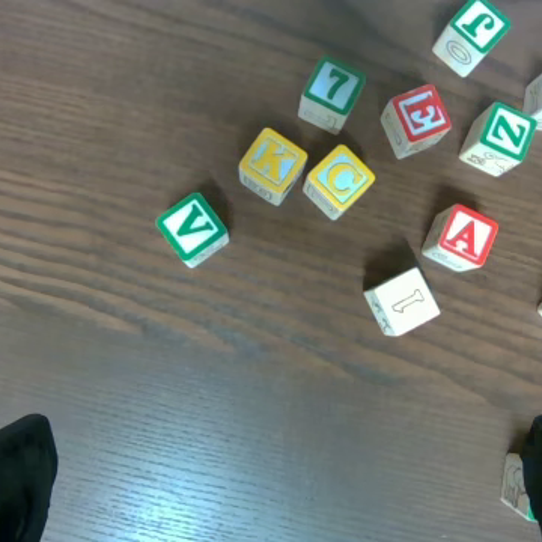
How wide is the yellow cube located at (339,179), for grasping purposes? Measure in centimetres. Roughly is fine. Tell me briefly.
Approximately 4 centimeters.
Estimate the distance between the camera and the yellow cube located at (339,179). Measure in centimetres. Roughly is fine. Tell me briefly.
About 28 centimeters from the camera.
